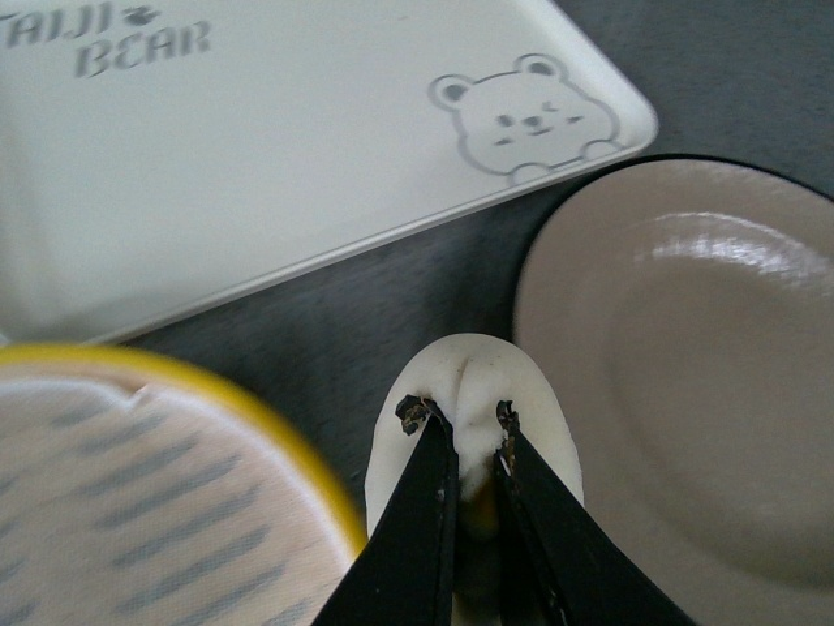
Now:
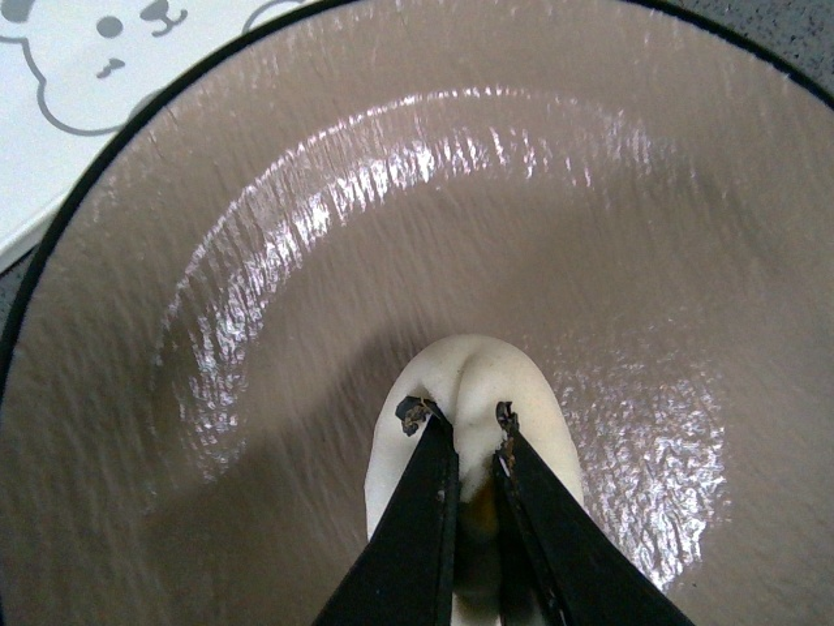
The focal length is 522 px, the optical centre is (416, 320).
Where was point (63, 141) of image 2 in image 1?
[471, 171]
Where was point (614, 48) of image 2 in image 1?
[829, 230]
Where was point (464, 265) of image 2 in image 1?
[723, 310]
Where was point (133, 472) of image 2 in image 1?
[561, 342]
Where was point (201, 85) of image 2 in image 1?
[628, 174]
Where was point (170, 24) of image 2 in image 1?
[540, 130]
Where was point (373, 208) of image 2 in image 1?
[679, 264]
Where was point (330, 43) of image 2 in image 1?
[687, 177]
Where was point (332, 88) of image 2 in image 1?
[680, 198]
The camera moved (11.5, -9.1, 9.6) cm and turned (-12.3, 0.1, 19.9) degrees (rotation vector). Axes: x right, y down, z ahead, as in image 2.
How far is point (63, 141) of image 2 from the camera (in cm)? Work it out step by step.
Same point in image 1: (471, 171)
Lens distortion: small
Without the rotation = (471, 171) rotated by (12.3, -0.1, -19.9) degrees = (396, 31)
Shift in x = 396 − 63 = 333 px
Pixels from centre = 396 − 416 = -20 px
Depth = (focal length × move right − pixels from centre × move ahead) / shift = (522 × 11.5 − (-20) × 9.6) / 333 = (6003 − (-192)) / 333 = 6195 / 333 = 18.6 cm
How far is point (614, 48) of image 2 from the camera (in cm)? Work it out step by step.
Same point in image 1: (829, 230)
Lens distortion: small
Without the rotation = (829, 230) rotated by (12.3, -0.1, -19.9) degrees = (786, -42)
Shift in x = 786 − 614 = 172 px
Pixels from centre = 786 − 416 = 370 px
Depth = (focal length × move right − pixels from centre × move ahead) / shift = (522 × 11.5 − 370 × 9.6) / 172 = (6003 − 3552) / 172 = 2451 / 172 = 14.2 cm
